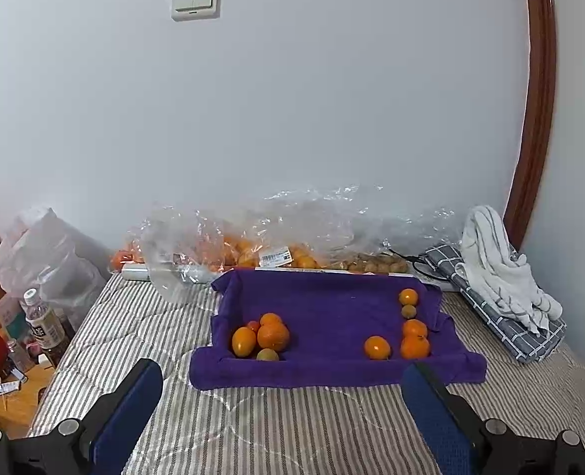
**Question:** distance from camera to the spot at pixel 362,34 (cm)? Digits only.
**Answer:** 48.9

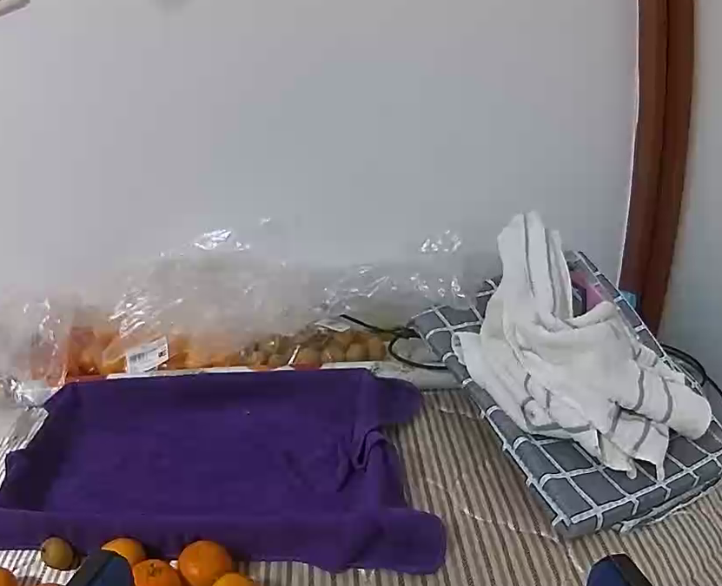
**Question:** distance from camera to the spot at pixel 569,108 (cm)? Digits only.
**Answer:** 60.2

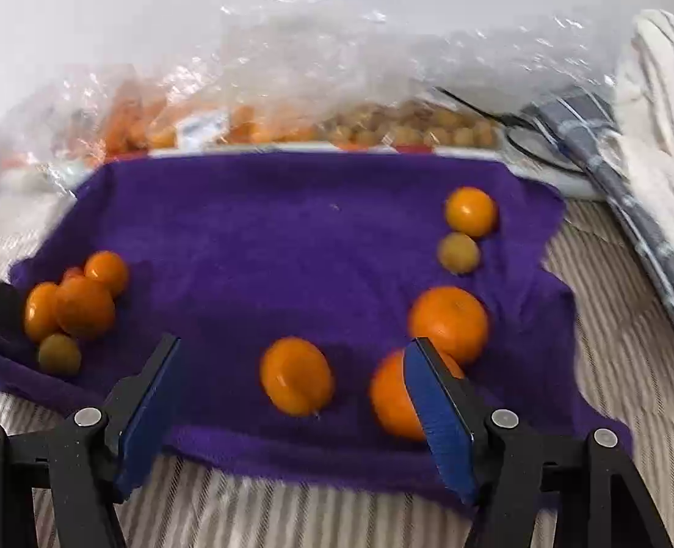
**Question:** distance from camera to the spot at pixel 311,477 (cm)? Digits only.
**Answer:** 13.3

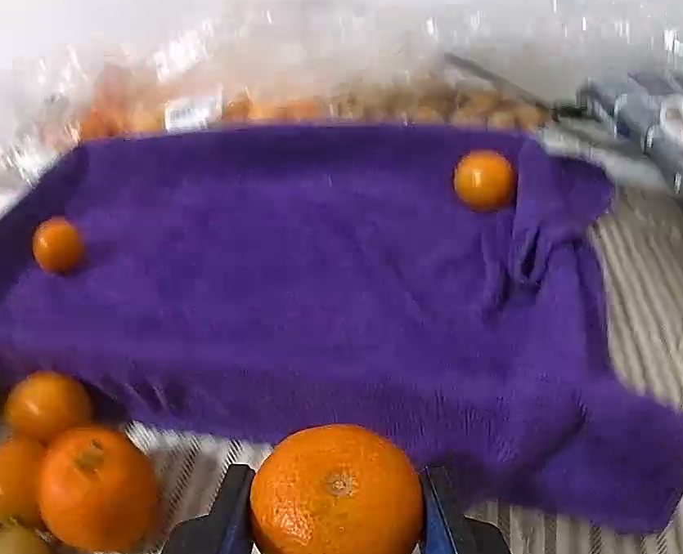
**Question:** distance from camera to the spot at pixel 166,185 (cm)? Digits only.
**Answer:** 33.0

